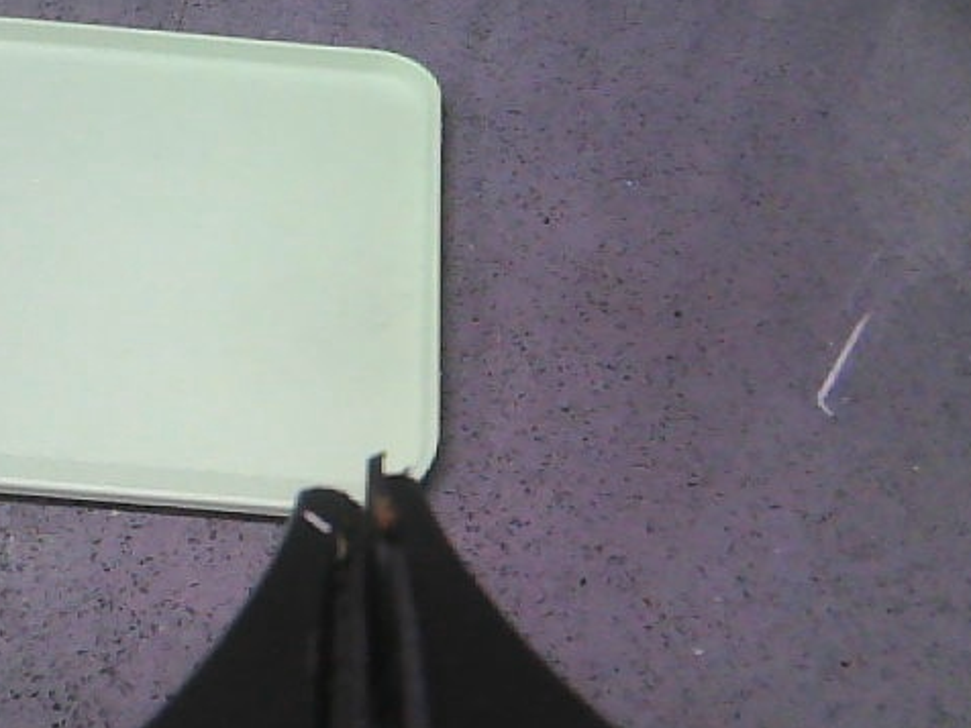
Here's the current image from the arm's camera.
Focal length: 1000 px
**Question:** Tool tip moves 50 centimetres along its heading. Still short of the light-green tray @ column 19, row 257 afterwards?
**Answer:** no

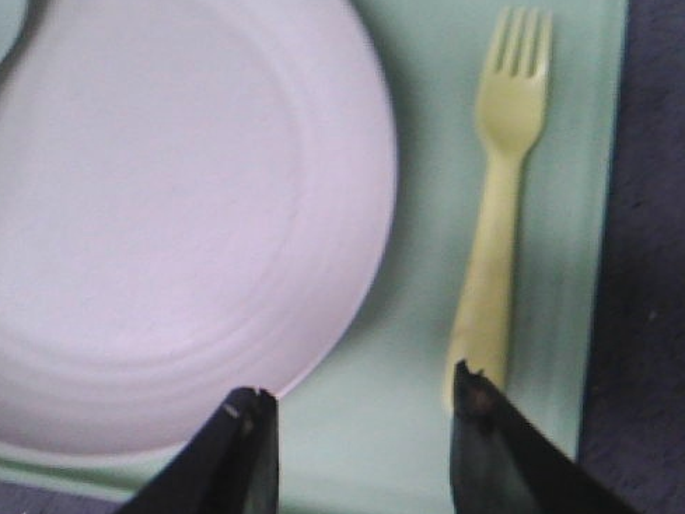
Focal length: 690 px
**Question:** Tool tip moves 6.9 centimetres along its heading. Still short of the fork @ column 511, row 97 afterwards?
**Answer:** yes

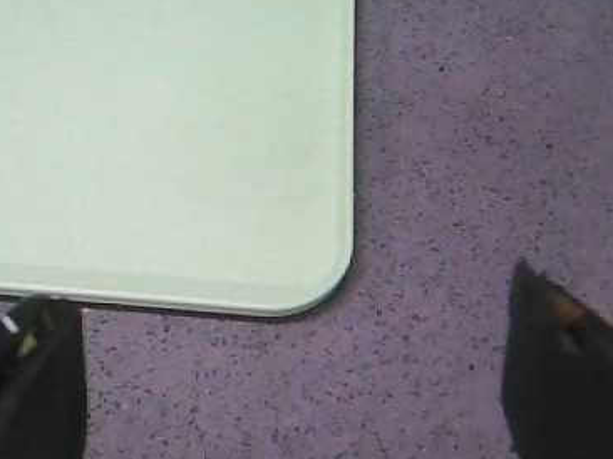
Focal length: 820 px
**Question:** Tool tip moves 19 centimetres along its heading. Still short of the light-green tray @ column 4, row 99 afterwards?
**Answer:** yes

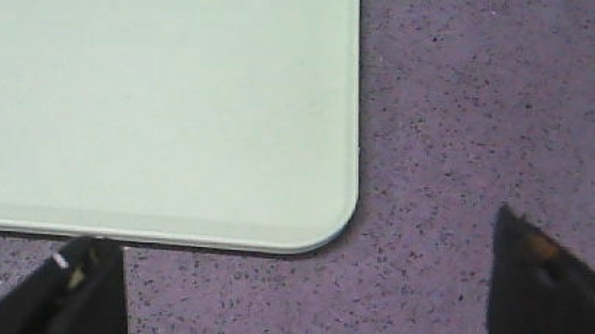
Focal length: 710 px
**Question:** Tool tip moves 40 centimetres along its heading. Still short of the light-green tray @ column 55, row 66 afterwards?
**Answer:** no

